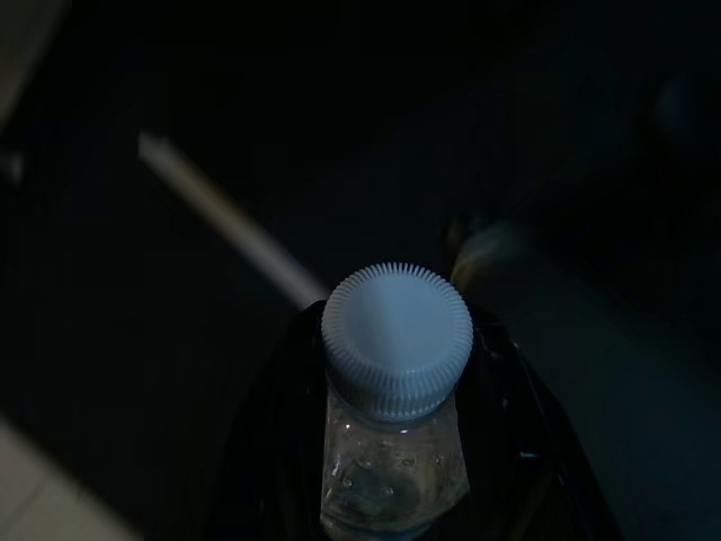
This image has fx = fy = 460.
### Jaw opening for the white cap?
~26 millimetres

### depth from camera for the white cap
~79 millimetres

